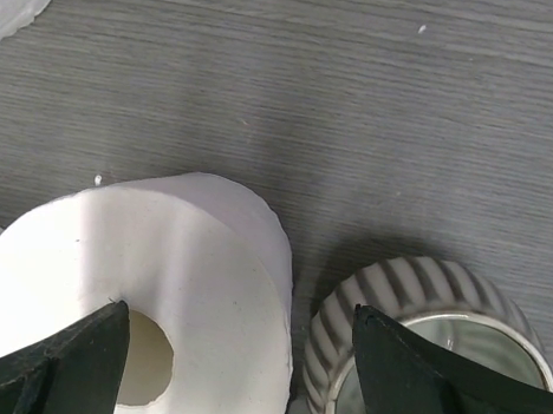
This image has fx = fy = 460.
Should the camera pan left to bring the cup to the centre of the shot?
1) no
2) yes
1)
If you numbered the cup and the white roll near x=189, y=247 from right to left, which would get number 1: the cup or the white roll?
1) the cup
2) the white roll
1)
